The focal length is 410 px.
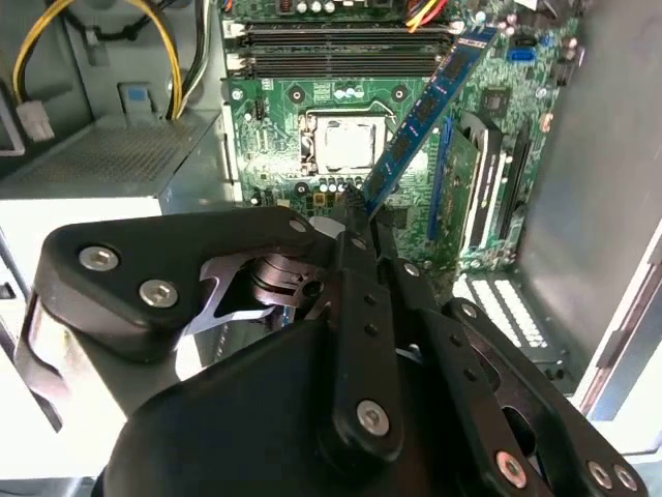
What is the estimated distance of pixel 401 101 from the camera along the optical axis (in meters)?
0.302

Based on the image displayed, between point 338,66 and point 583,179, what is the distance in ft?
0.615

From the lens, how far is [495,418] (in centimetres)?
7.4

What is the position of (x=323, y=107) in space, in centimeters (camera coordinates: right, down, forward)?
(-0.4, -10.3, 30.3)

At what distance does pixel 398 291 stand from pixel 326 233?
0.102 feet

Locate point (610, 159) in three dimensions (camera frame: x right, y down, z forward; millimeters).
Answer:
(177, -54, 256)

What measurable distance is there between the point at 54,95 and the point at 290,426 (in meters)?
0.292

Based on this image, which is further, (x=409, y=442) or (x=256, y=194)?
(x=256, y=194)

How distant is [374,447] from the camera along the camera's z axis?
58 millimetres

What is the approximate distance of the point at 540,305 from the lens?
0.341m

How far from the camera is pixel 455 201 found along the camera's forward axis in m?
0.290

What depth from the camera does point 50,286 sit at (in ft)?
0.223

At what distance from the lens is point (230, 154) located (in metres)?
0.331

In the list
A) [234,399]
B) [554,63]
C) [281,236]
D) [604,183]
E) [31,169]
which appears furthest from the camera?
[554,63]

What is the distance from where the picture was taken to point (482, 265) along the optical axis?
0.384 meters

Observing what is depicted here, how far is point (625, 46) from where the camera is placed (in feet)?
0.787

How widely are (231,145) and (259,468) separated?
11.86 inches

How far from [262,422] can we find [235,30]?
0.268 m

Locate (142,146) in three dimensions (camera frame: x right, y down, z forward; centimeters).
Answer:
(-11.3, -6.0, 24.6)

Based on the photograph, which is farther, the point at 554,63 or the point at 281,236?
the point at 554,63

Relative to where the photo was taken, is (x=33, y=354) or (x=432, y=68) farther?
(x=432, y=68)

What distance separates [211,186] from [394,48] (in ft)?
0.517

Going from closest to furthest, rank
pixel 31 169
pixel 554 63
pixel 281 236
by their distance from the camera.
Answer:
1. pixel 281 236
2. pixel 31 169
3. pixel 554 63
